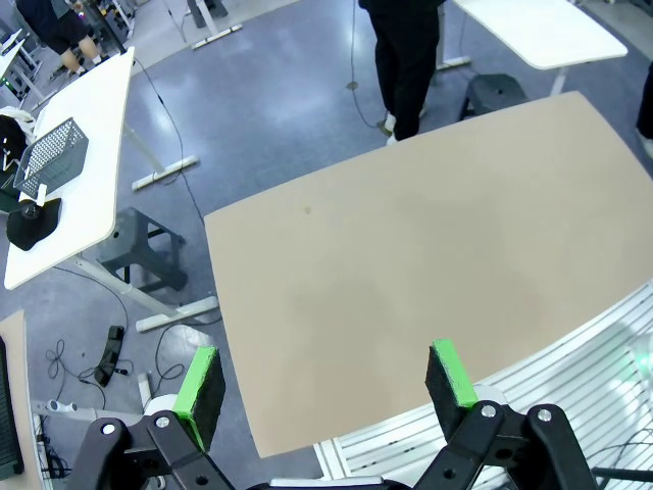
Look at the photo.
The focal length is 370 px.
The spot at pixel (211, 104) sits 2.48 m from the camera.
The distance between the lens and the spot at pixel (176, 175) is 2.23 m.
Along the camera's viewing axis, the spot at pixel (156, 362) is 1.72 m out.
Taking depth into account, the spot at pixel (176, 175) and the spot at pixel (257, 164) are 0.57 m apart.
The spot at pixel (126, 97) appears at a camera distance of 1.29 m.
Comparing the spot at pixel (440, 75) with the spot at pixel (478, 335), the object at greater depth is the spot at pixel (440, 75).
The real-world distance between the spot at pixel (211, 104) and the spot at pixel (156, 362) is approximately 1.81 m.
